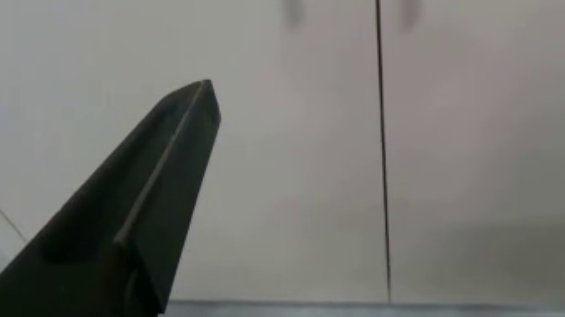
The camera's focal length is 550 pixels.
How far is the point at (459, 83) from me, looking through this camera?
Depth: 397 mm.
how far between the point at (444, 148) and the point at (40, 160)
My estimate is 363 mm.
What is the direct line distance between the point at (85, 115) and the point at (476, 133)?
approx 325 mm
How far does the point at (424, 126) lie from the point of view of this shot?
Maybe 437 mm.
If you measured from the camera, how much farther would the point at (85, 115) be than the point at (506, 95)?
Close to 80 mm.
